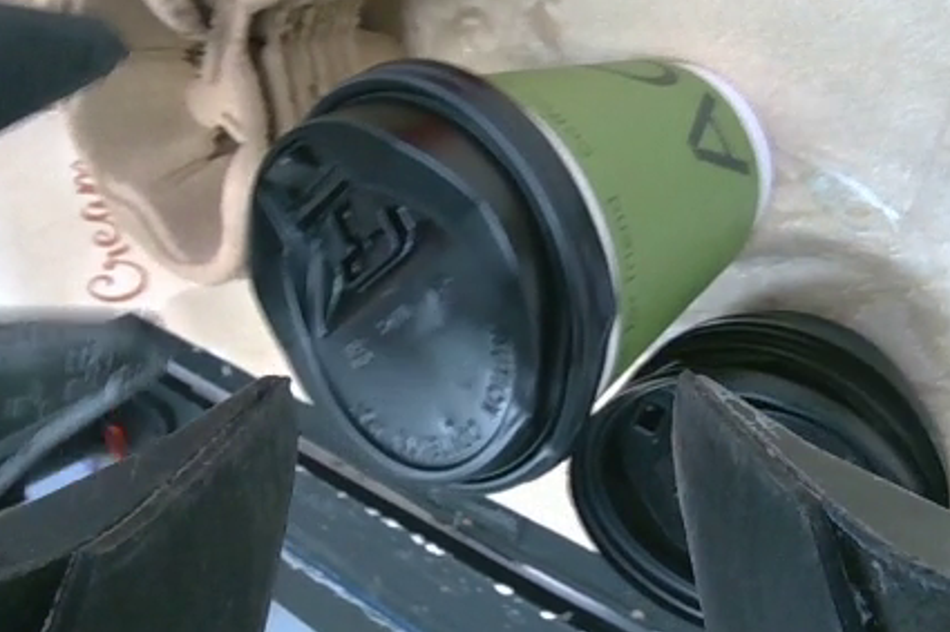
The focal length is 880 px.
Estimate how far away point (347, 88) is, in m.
0.175
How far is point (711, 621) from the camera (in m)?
0.121
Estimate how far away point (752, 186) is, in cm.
22.9
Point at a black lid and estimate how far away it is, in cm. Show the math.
Pixel: (430, 269)
Opposite edges: (340, 88), (533, 474)
Apparent size = sqrt((533 - 340)**2 + (474 - 88)**2) = 432 px
True size ~ 8.5 cm
Distance from the camera = focal length * true size / apparent size = 880 * 8.5 / 432 = 17.3 cm
